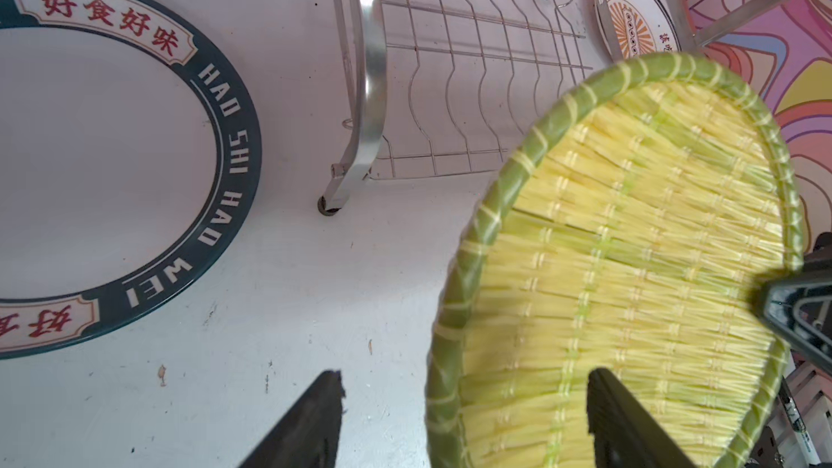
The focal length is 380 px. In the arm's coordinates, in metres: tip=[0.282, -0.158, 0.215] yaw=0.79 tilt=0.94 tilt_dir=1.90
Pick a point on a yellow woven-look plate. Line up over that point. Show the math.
Yellow woven-look plate: pixel (632, 228)
Where the gripper would land: (457, 395)
Gap right in the picture ≈ 0.062 m
Gap up in the picture ≈ 0.044 m
Picture right, in the arm's axes = (cos(yaw), sin(yaw)) = (cos(0.79), sin(0.79)) = (0.704, 0.710)
Picture up, in the arm's axes = (-sin(yaw), cos(yaw)) = (-0.710, 0.704)
Move = gap right × picture right + gap up × picture up = 0.062 × (0.704, 0.710) + 0.044 × (-0.710, 0.704) = (0.012, 0.075) m
Target = tip + move = (0.282, -0.158) + (0.012, 0.075) = (0.294, -0.083) m
Distance to move = √(0.012² + 0.075²) = 0.076 m
Lined up before moving (within 0.02 m)? 0.076 ≥ 0.02, so no
